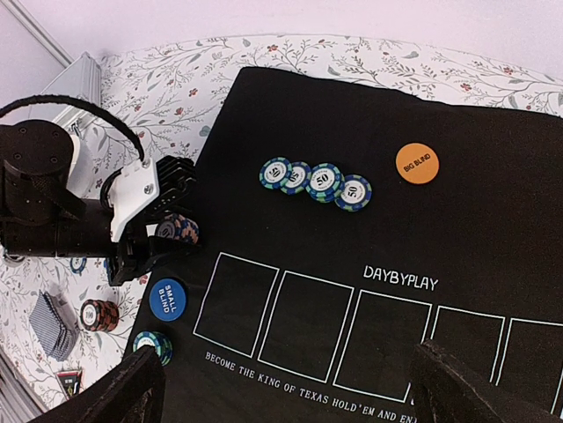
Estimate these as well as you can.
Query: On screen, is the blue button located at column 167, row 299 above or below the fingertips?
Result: The blue button located at column 167, row 299 appears above the fingertips in the camera image.
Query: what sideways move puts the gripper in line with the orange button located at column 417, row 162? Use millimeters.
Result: 144 mm right to line up with the orange button located at column 417, row 162.
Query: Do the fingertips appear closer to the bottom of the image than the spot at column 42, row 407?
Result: No.
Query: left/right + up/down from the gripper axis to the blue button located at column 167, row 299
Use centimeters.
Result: The in-plane displacement from the gripper axis to the blue button located at column 167, row 299 amounts to 13.0 cm left and 13.6 cm down.
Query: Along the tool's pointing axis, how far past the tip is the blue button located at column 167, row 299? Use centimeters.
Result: 17.7 cm in the pointing direction.
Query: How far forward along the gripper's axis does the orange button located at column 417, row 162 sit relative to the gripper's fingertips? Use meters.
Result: About 0.229 m along the axis.
